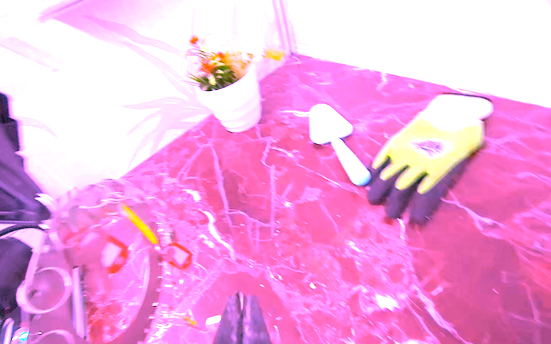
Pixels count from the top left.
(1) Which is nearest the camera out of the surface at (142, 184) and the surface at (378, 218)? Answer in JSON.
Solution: {"value": "surface at (378, 218)"}
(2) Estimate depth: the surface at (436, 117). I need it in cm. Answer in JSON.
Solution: {"value_cm": 45.6}
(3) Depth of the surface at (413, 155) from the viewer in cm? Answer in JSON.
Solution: {"value_cm": 40.8}
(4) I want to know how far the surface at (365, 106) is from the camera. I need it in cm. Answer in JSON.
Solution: {"value_cm": 53.5}
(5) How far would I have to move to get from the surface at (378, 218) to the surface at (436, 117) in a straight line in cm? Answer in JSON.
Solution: {"value_cm": 20.1}
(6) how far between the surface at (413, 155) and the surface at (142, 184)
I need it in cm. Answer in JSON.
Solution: {"value_cm": 52.3}
